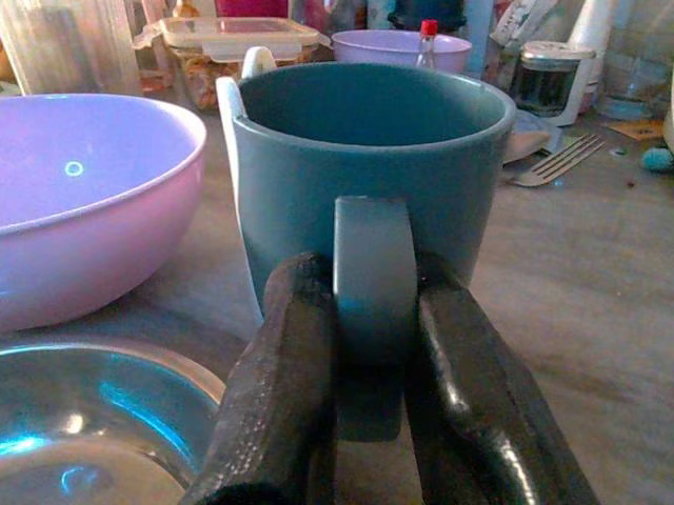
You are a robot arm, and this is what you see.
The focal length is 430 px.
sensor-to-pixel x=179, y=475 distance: 5.2 inches
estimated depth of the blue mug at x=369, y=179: 3.4 inches
